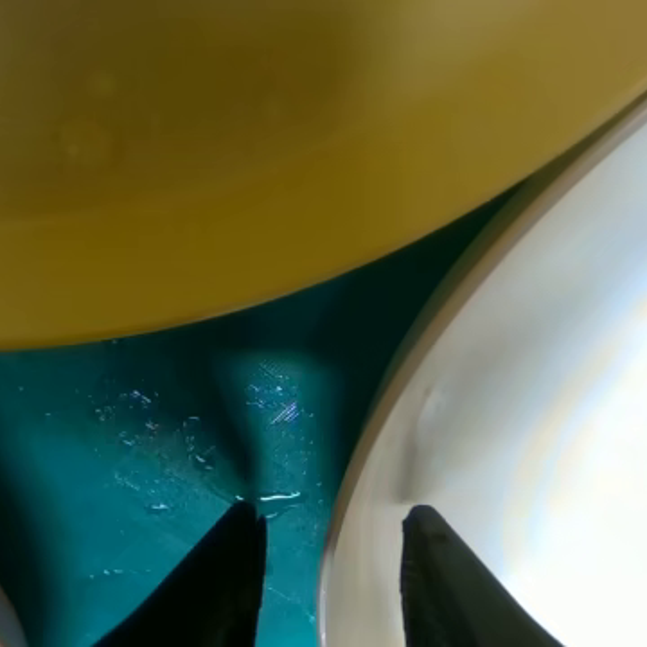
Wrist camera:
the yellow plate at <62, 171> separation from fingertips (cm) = 7
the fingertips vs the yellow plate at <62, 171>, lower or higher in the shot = lower
